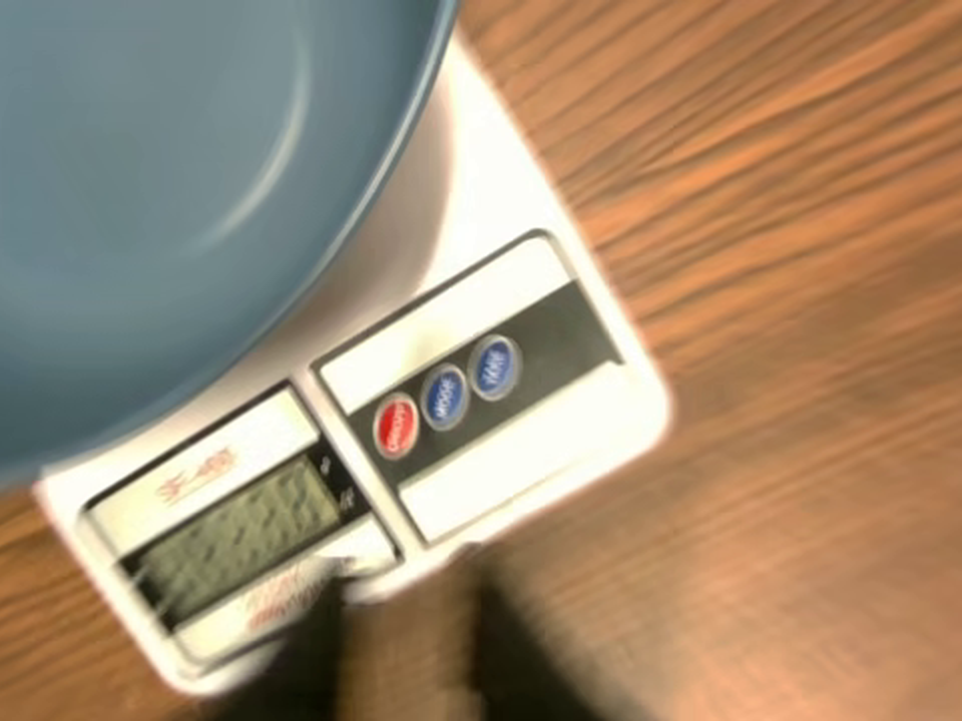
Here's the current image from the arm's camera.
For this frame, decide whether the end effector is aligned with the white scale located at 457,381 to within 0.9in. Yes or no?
yes
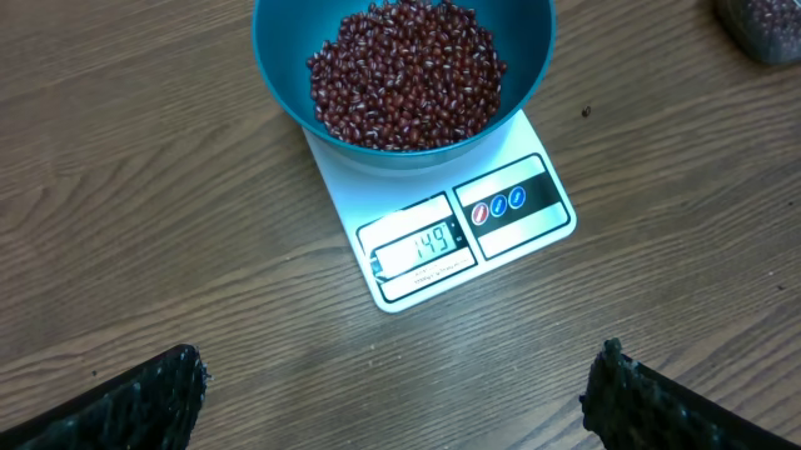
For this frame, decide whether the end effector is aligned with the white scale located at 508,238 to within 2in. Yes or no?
no
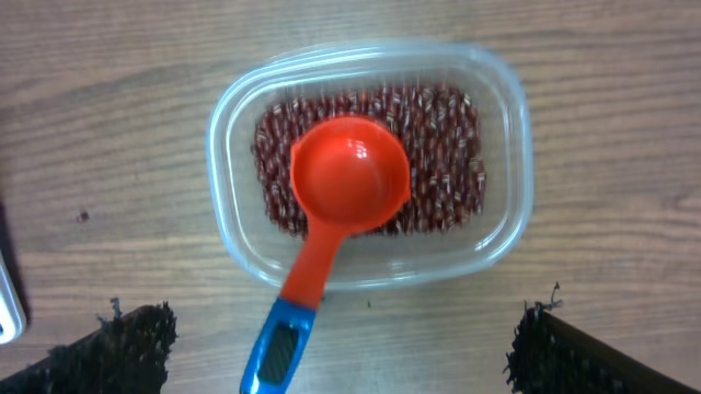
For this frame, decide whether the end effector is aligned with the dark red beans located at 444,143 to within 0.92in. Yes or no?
no
